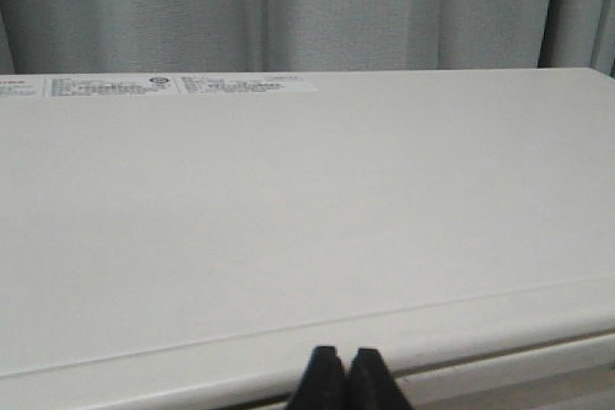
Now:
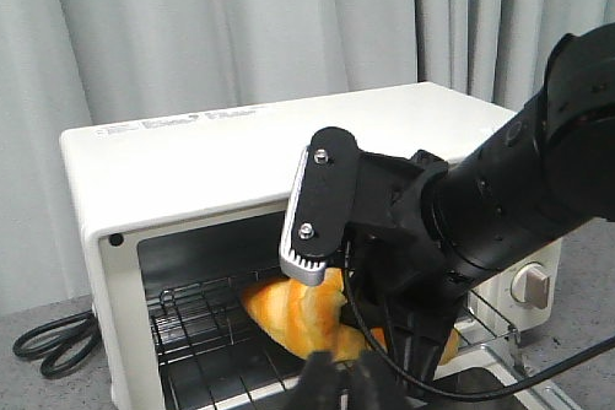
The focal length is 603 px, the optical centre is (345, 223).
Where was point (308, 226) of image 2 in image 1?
moved
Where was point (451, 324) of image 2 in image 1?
moved
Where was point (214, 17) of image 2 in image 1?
out of view
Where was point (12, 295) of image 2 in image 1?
out of view
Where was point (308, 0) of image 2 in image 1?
out of view
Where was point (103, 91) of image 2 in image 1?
[38, 11]
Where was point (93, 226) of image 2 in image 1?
out of view
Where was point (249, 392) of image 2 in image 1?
out of view
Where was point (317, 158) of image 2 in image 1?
moved
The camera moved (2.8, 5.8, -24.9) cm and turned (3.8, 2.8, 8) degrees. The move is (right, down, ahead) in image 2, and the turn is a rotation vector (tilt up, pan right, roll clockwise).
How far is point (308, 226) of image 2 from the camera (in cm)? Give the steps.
Match in image 1: it moved, so can't triangulate
Depth ≈ 27.3 cm
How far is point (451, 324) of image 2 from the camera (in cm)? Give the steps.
Match in image 1: it moved, so can't triangulate
Depth ≈ 32.4 cm
